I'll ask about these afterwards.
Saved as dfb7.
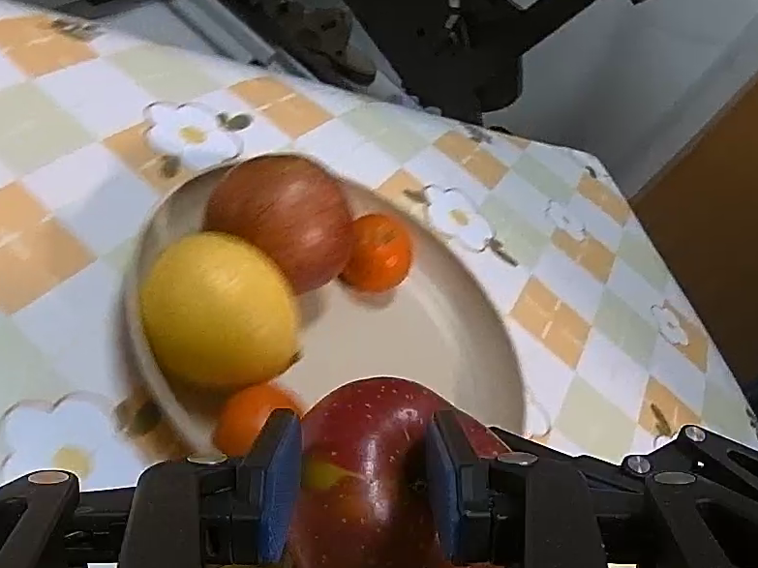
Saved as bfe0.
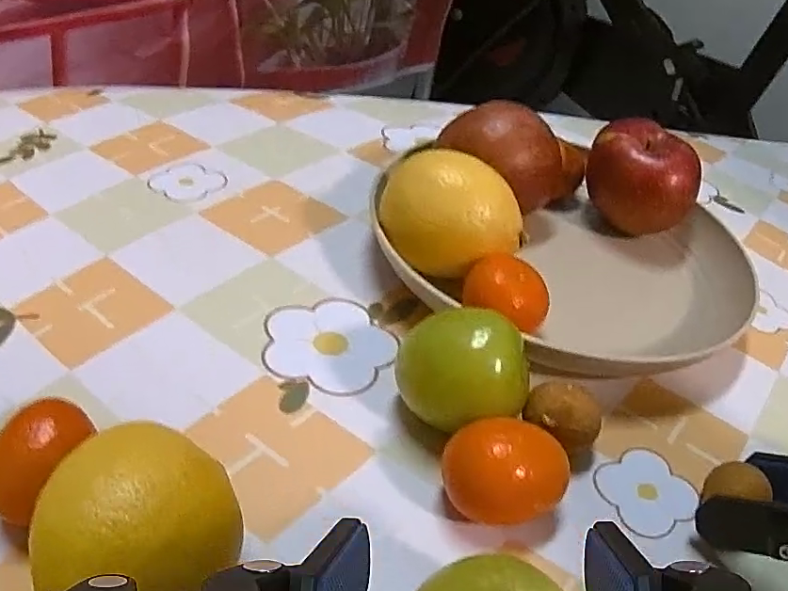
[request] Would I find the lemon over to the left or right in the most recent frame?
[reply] Left.
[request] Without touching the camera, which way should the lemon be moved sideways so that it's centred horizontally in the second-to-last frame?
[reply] Right.
